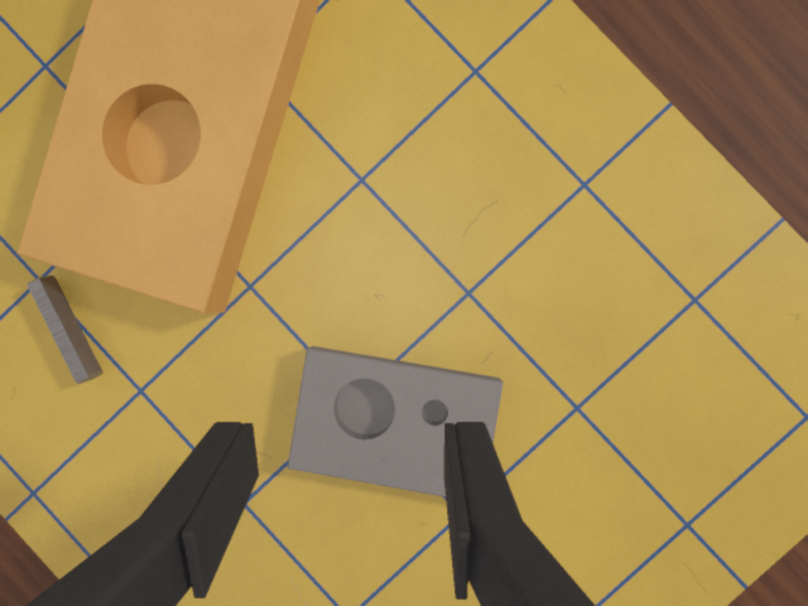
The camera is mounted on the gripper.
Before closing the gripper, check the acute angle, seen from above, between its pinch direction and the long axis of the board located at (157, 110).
72°
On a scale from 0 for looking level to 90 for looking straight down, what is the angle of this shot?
88°
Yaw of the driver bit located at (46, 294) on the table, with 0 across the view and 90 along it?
63°
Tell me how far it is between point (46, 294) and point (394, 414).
12 cm
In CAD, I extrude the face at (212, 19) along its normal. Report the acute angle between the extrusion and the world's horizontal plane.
90°
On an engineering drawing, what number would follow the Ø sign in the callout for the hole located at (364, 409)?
2 cm
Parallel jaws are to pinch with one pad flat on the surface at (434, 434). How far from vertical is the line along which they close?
0°
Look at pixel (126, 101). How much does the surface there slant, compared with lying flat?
90°
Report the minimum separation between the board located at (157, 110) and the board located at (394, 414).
3 cm
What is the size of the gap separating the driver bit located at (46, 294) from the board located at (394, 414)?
7 cm
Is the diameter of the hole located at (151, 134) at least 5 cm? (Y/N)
N
